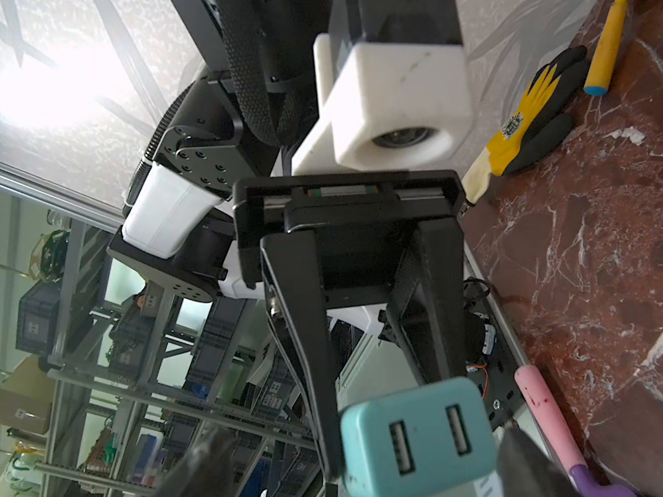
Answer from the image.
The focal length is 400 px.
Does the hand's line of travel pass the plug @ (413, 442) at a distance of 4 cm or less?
Yes
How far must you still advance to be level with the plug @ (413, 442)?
0.010 m
